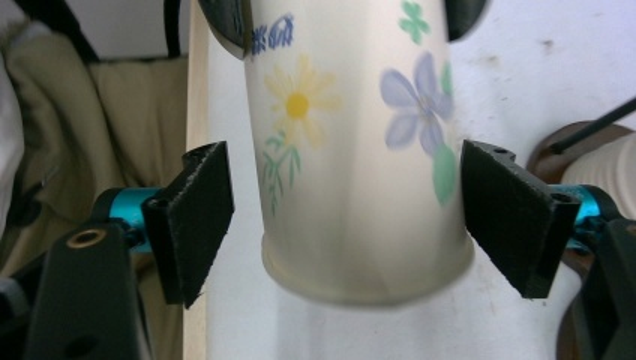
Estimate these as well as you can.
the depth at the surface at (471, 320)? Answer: About 0.187 meters.
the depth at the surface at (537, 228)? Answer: About 0.072 meters.
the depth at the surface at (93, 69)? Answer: About 0.325 meters.
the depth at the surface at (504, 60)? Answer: About 0.245 meters.
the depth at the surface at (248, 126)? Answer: About 0.216 meters.
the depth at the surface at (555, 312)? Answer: About 0.191 meters.
